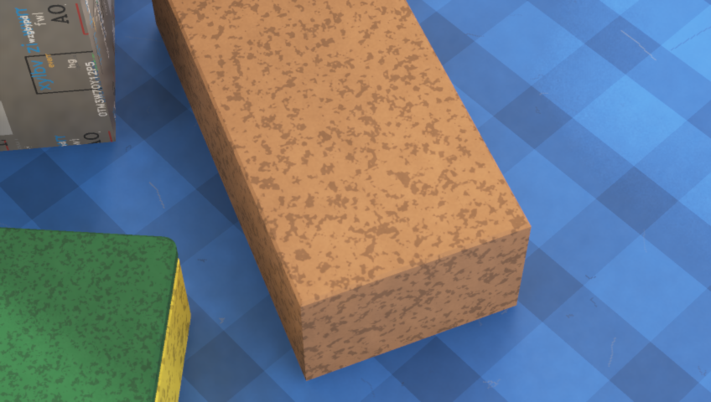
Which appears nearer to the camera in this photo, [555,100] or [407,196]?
[407,196]

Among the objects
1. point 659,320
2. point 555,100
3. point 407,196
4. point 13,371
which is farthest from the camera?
point 555,100

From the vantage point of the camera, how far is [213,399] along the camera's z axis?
1.202 ft

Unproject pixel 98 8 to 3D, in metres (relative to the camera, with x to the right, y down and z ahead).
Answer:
(-0.072, -0.054, 0.397)

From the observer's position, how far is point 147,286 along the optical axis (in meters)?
0.342

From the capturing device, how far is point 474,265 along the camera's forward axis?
0.352 m

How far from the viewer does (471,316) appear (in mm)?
376

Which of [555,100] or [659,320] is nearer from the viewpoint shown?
[659,320]

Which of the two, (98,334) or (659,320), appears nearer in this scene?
(98,334)

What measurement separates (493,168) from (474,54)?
0.270ft

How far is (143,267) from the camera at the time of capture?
0.344 m

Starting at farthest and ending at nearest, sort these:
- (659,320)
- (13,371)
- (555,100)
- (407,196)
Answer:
(555,100), (659,320), (407,196), (13,371)

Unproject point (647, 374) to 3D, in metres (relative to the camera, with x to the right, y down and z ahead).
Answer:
(0.077, 0.046, 0.370)

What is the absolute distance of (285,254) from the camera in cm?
34.2

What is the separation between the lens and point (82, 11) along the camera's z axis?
0.363m

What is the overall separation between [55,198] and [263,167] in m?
0.077

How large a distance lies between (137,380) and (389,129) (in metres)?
0.092

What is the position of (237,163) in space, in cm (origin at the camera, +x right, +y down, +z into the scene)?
(-3.0, -1.0, 35.9)

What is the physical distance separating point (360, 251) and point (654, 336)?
3.50 inches

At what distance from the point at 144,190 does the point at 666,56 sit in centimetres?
16.2

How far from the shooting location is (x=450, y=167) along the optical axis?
356 mm

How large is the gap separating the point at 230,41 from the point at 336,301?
0.272 feet

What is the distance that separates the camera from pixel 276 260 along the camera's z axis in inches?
13.75
